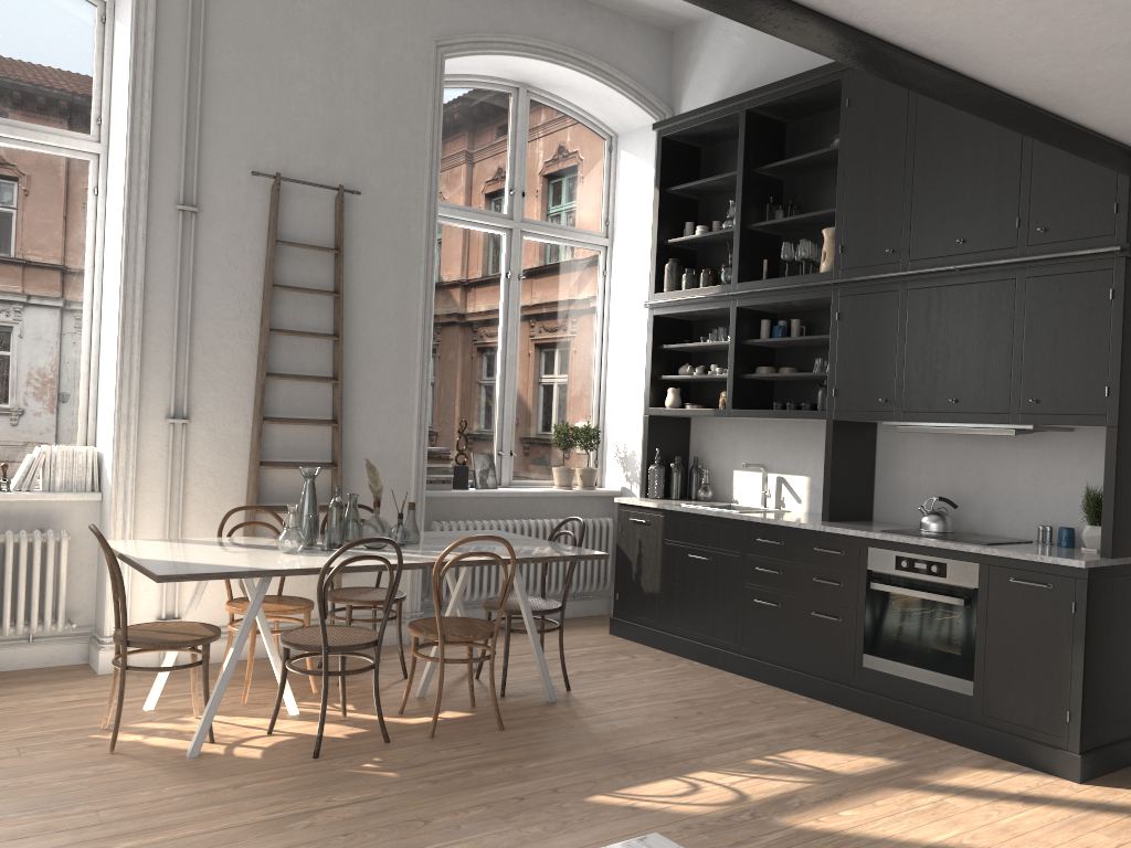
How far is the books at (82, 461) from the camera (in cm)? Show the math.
Opposite edges: (82, 446), (82, 492)
Real size ≈ 25.3 cm
Apparent size = 492 − 446 = 46 px
Focal length ≈ 980 px
Depth = focal length × real size ÷ apparent size = 980 × 25.3 ÷ 46 = 539.0 cm
